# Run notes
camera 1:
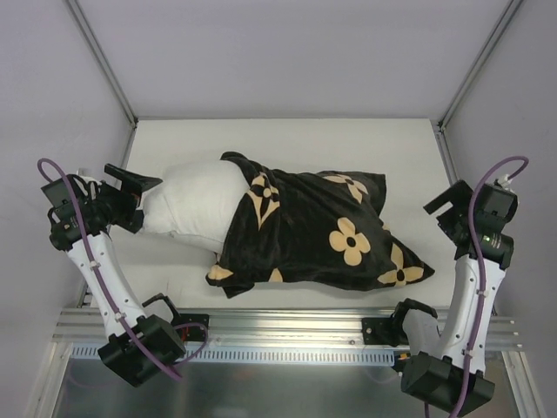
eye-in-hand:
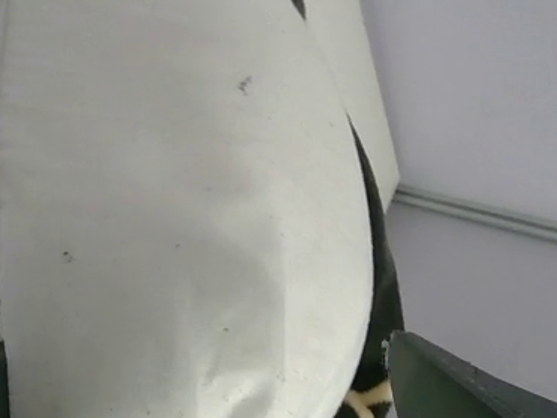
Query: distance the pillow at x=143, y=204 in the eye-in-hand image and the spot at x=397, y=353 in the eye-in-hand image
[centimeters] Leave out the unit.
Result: 7.1
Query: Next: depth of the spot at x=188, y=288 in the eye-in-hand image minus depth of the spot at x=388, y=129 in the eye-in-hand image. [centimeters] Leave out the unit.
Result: -88.5
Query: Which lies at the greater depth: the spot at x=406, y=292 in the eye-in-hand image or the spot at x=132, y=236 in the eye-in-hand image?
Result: spot at x=406, y=292 in the eye-in-hand image
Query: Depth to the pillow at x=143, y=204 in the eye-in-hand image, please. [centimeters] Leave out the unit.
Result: 13.7
